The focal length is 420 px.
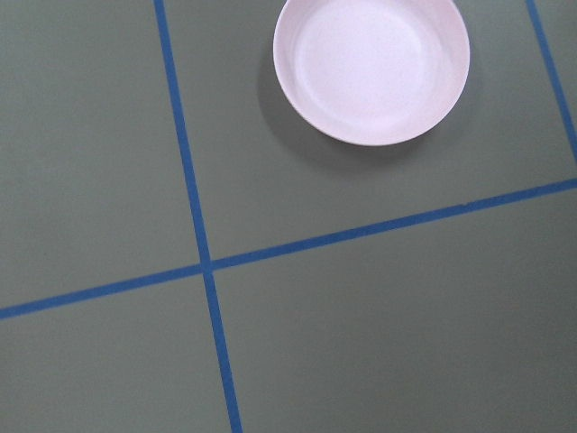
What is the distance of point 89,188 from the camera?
1.397 ft

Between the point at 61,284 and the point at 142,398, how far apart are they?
5.37 inches

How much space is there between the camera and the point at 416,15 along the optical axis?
450 millimetres

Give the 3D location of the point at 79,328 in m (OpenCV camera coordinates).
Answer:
(-0.203, 0.107, 0.406)

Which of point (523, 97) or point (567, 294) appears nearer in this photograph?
point (567, 294)

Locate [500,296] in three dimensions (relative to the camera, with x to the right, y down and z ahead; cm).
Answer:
(21.5, 7.9, 42.4)

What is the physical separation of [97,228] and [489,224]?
15.74 inches

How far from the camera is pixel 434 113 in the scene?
0.43m

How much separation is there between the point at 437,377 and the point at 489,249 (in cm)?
13.9

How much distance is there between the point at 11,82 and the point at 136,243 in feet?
0.72

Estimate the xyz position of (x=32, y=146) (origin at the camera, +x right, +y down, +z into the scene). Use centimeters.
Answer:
(-26.3, -7.4, 43.0)

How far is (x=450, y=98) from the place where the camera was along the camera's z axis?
16.88 inches

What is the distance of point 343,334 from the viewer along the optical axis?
16.29 inches

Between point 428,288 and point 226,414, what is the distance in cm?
23.3

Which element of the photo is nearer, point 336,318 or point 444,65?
point 336,318

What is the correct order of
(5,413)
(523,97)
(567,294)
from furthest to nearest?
(523,97), (567,294), (5,413)

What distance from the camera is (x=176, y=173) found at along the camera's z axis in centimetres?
43.1

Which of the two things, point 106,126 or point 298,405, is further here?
point 106,126

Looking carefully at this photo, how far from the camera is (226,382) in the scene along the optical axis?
0.40 metres

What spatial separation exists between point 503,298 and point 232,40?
15.42 inches

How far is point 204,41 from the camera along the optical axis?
0.45m

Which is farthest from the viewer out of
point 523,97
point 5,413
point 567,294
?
point 523,97

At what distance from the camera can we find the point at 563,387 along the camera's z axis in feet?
1.36
